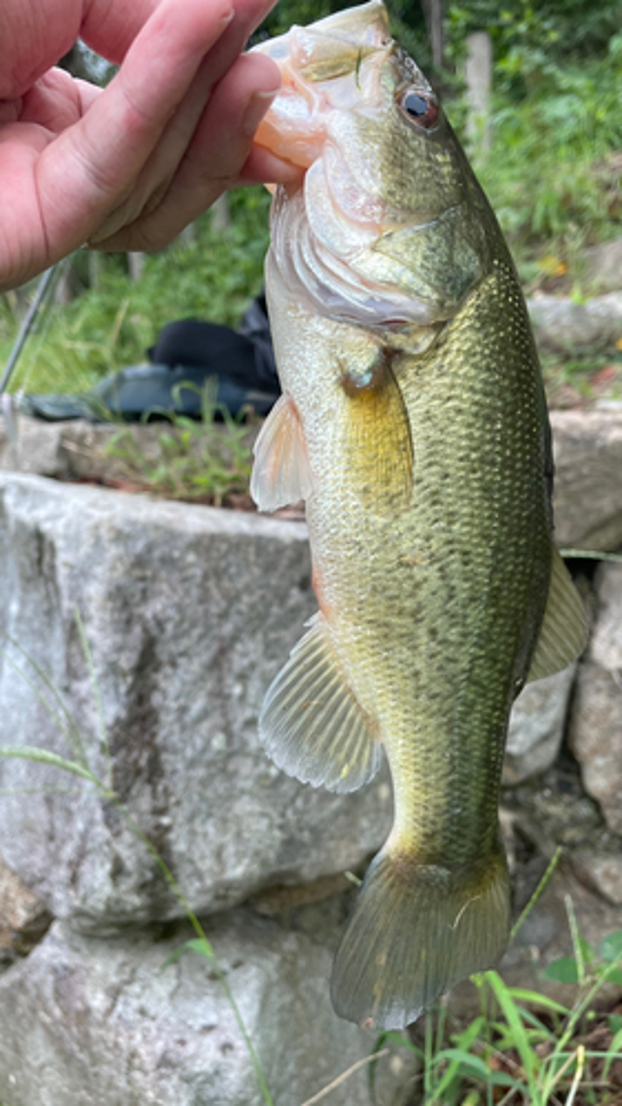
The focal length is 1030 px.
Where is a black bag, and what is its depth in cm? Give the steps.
Pixel: (178, 370)
Opposite edges: (23, 410), (273, 352)
Span in the image = √((273 − 23)² + (410 − 352)²) = 257 px
Actual span ≈ 36.0 cm
Distance = focal length × actual span ÷ span in the image = 1030 × 36.0 ÷ 257 = 144.3 cm
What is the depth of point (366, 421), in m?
0.624
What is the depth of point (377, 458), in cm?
62.7
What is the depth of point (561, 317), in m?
1.395
